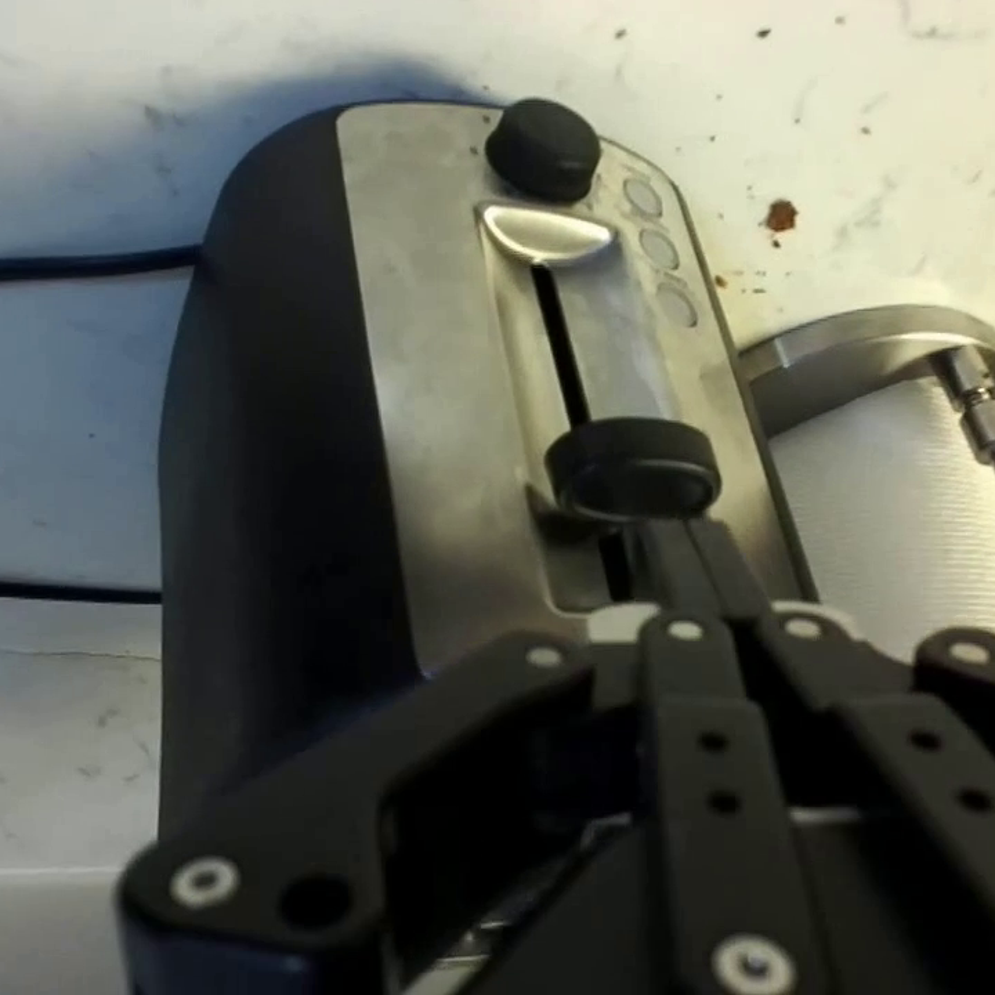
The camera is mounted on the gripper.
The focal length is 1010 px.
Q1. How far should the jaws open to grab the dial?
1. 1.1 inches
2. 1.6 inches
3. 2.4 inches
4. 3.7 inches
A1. 1

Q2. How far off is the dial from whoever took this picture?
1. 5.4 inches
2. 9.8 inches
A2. 2

